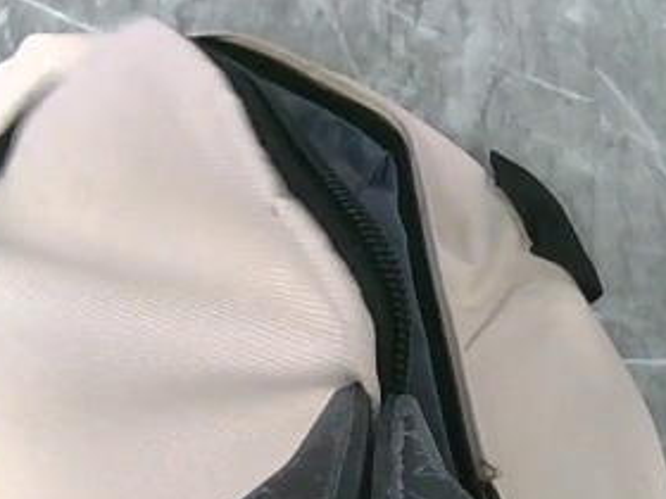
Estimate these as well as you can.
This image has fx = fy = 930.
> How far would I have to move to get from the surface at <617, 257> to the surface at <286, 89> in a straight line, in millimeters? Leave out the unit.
149
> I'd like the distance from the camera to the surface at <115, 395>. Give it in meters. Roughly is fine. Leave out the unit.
0.22
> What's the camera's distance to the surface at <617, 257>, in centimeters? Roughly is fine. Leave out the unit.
37
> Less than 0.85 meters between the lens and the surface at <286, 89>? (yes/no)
Yes.
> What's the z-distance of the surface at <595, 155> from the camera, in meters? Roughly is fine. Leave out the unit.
0.39
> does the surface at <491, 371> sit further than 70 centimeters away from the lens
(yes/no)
No.
